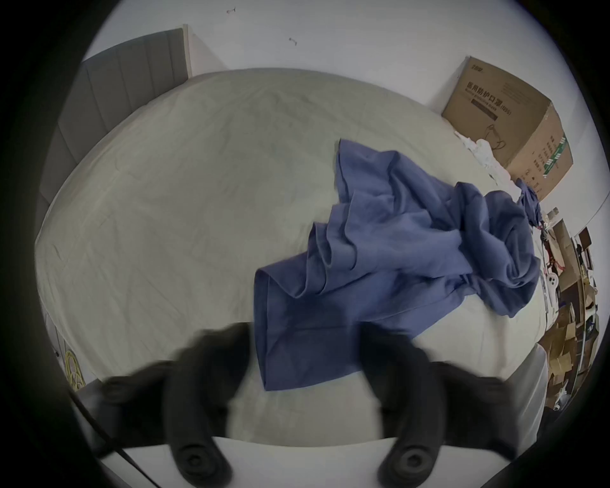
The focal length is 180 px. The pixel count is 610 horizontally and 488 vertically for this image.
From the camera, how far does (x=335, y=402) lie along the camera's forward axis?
0.329 feet

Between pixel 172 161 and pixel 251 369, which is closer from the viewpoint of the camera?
pixel 251 369

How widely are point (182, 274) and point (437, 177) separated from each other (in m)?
0.389

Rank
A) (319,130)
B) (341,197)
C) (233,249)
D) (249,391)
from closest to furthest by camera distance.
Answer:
(249,391) → (233,249) → (341,197) → (319,130)

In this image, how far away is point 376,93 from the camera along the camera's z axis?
515 millimetres

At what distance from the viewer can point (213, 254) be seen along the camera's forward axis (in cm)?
14.0

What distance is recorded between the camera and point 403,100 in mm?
569

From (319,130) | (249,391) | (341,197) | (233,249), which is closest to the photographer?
(249,391)

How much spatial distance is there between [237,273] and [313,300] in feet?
0.207

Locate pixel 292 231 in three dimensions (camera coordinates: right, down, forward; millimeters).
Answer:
(-12, -11, 160)

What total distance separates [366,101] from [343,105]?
13.5cm

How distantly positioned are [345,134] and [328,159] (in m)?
0.094

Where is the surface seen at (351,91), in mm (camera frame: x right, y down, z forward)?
(158, -520, 452)

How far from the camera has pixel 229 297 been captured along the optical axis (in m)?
0.126

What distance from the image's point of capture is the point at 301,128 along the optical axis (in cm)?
25.4

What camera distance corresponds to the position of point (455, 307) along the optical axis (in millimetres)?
143

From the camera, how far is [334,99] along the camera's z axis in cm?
36.5

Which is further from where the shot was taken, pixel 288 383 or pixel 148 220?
pixel 148 220

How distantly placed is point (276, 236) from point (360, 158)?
157mm

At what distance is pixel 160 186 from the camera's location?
0.557ft

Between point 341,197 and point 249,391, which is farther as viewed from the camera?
point 341,197

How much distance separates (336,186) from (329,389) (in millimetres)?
196

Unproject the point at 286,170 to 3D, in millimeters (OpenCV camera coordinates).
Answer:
(-23, -87, 199)
